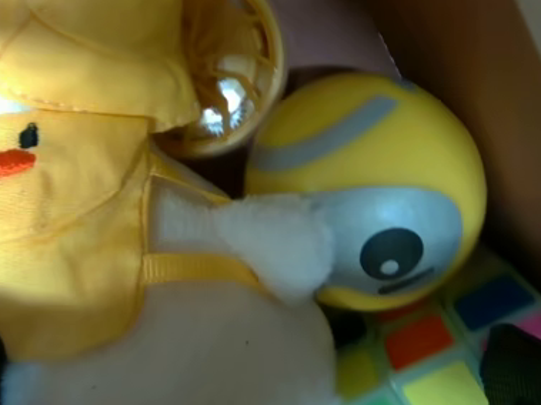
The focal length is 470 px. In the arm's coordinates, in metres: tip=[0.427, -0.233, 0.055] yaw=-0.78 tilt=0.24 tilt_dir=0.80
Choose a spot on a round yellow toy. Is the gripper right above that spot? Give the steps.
Round yellow toy: at (364, 144)
Where the gripper would land: (256, 339)
Gap right in the image ≈ 0.023 m
Gap up in the image ≈ 0.038 m
Image right, in the arm's axes = (cos(yaw), sin(yaw)) = (cos(-0.78), sin(-0.78)) = (0.711, -0.703)
Image up, in the arm's axes = (-sin(yaw), cos(yaw)) = (0.703, 0.711)
Move = gap right × image right + gap up × image up = 0.023 × (0.711, -0.703) + 0.038 × (0.703, 0.711) = (0.043, 0.011) m
Goal = tip + move = (0.427, -0.233) + (0.043, 0.011) = (0.470, -0.222) m
Distance to move = √(0.043² + 0.011²) = 0.044 m
Lined up (within 0.02 m)? 0.044 ≥ 0.02, so no
